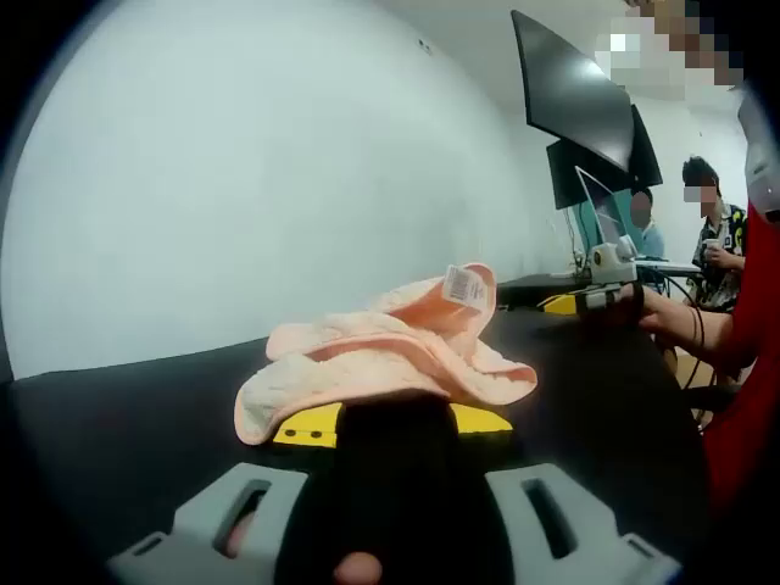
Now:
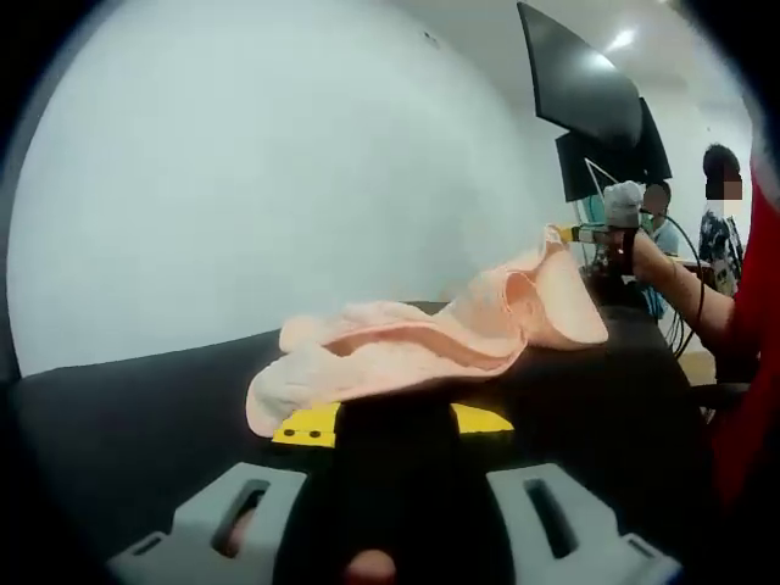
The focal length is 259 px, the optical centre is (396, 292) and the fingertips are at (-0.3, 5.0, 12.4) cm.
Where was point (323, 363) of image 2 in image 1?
[309, 373]
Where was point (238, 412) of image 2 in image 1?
[227, 418]
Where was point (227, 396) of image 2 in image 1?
[215, 404]
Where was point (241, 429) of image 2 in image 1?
[230, 435]
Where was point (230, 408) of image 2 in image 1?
[220, 414]
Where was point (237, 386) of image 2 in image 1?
[226, 393]
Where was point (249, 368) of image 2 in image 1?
[237, 376]
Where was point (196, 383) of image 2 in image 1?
[185, 390]
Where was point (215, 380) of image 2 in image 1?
[205, 387]
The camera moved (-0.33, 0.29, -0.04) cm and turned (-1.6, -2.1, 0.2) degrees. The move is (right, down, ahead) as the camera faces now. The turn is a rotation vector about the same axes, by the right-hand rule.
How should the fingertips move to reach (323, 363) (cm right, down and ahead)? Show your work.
Same point in image 1: (309, 373)
Lens distortion: small
Corrected for the turn = (309, 373) rotated by (1.6, 2.1, -0.2) degrees = (320, 365)
Disparity in x = 320 - 323 = -3 px, too small to triangulate
Estimated depth: about 15.9 cm
Right of the camera: about -4.7 cm
Down from the camera: about 4.6 cm
Offset = (right, down, depth) - fingertips = (-4.7, 4.6, 15.9) - (-0.3, 5.0, 12.4) = (-4.4, -0.4, 3.5) cm
Would closing now pinch that exact spot? no
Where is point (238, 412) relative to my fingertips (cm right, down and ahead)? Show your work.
Same point in image 1: (227, 418)
Lens distortion: too large to triangulate
Estimated depth: about 17.8 cm
Right of the camera: about -13.9 cm
Down from the camera: about 10.6 cm
Offset = (right, down, depth) - fingertips = (-13.9, 10.6, 17.8) - (-0.3, 5.0, 12.4) = (-13.6, 5.6, 5.4) cm
Would closing now pinch that exact spot? no
